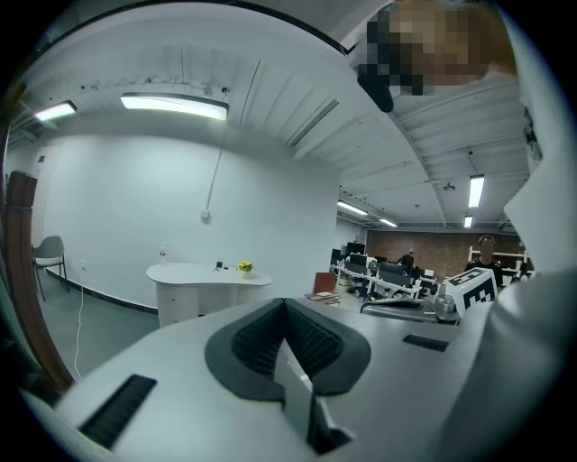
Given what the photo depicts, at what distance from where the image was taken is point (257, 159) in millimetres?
1626

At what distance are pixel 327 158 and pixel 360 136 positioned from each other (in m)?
0.668

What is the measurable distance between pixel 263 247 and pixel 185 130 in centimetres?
180.0

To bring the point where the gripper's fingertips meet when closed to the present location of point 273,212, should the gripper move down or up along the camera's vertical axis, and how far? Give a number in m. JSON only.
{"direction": "up", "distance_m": 0.284}

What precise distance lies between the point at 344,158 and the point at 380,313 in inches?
90.37

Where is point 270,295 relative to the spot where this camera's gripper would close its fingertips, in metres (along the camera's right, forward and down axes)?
(-0.254, 1.603, 0.819)

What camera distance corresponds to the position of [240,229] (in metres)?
1.551

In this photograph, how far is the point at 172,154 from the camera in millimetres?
1175

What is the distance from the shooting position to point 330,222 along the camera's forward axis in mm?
2128

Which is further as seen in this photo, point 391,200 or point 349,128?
point 391,200

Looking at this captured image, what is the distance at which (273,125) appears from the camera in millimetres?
1491

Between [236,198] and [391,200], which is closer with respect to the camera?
[236,198]

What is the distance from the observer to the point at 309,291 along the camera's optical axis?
1972 millimetres

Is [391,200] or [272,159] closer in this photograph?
[272,159]

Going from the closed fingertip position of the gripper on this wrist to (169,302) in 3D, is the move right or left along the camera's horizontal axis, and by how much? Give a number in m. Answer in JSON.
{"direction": "left", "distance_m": 0.947}

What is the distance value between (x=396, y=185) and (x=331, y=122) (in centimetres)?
196.9

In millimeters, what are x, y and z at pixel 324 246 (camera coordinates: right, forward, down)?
(557, 2076, 255)

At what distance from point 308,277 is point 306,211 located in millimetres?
977

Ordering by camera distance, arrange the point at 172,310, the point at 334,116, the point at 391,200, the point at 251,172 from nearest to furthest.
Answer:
the point at 172,310 < the point at 334,116 < the point at 251,172 < the point at 391,200

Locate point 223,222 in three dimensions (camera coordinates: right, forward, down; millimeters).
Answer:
(-744, 1465, -92)

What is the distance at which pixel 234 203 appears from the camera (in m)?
1.521

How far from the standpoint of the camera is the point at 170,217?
120.9 centimetres

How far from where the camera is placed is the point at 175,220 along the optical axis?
1.233 m

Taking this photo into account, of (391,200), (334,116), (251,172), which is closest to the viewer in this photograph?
(334,116)

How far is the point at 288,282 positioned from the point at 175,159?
6.981 feet

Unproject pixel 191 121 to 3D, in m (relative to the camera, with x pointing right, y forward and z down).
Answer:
(-1.227, 1.230, -1.387)

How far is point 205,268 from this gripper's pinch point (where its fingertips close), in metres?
1.465
